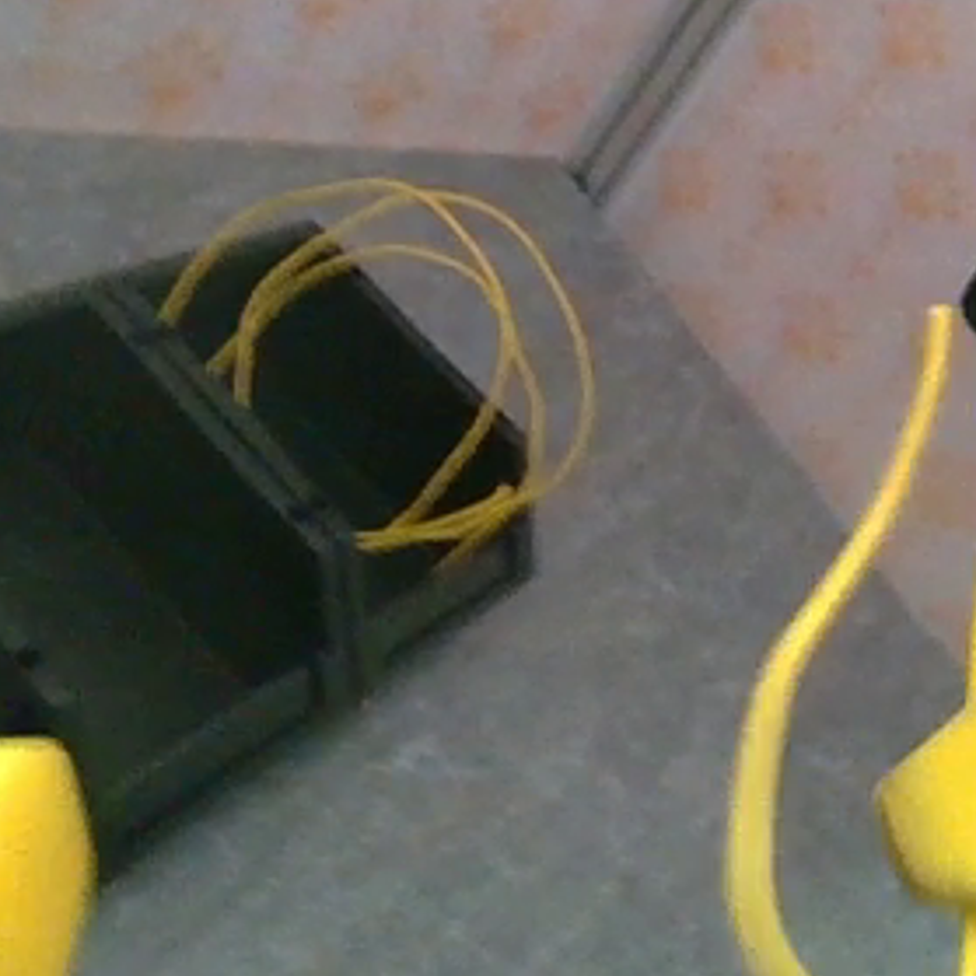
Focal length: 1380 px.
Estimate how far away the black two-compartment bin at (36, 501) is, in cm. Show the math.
True size ≈ 18.3 cm
Opposite edges: (5, 303), (299, 737)
Size in the image = sqrt((299 - 5)^2 + (737 - 303)^2) = 524 px
Depth = focal length * true size / size in the image = 1380 * 18.3 / 524 = 48.2 cm
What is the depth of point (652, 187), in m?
0.981
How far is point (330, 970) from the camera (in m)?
0.451
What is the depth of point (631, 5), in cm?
90.6
